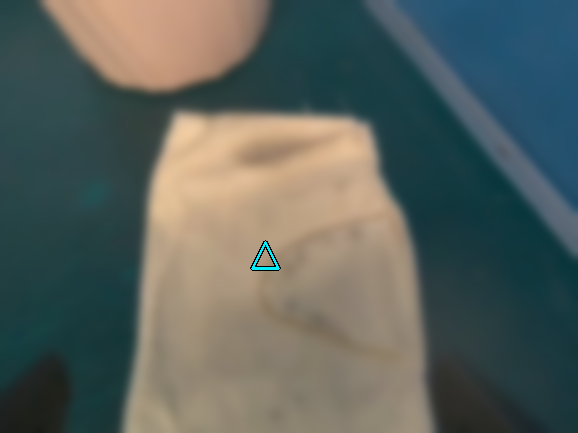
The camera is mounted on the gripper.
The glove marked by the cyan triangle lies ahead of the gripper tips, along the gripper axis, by 103 mm.
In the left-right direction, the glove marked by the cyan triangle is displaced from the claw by 6 mm right.
